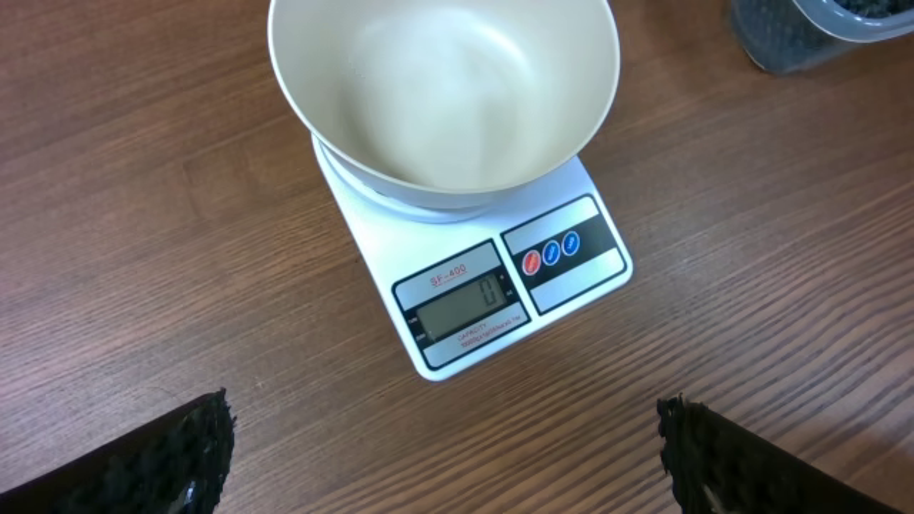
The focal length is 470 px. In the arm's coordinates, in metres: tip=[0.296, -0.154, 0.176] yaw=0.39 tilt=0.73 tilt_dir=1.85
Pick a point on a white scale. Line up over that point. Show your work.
White scale: pixel (483, 273)
Going straight down, the gripper lands at: (423, 397)
Offset right in the image ~ 0.033 m
Offset up in the image ~ 0.072 m
Image right, in the arm's axes = (cos(yaw), sin(yaw)) = (cos(0.39), sin(0.39)) = (0.925, 0.380)
Image up, in the arm's axes = (-sin(yaw), cos(yaw)) = (-0.380, 0.925)
Move = offset right * image right + offset up * image up = 0.033 * (0.925, 0.380) + 0.072 * (-0.380, 0.925) = (0.003, 0.079) m
New position = tip + move = (0.296, -0.154) + (0.003, 0.079) = (0.299, -0.075) m
Length of the move = sqrt(0.003**2 + 0.079**2) = 0.079 m
Lined up before moving (within 0.02 m)? 0.079 >= 0.02, so no
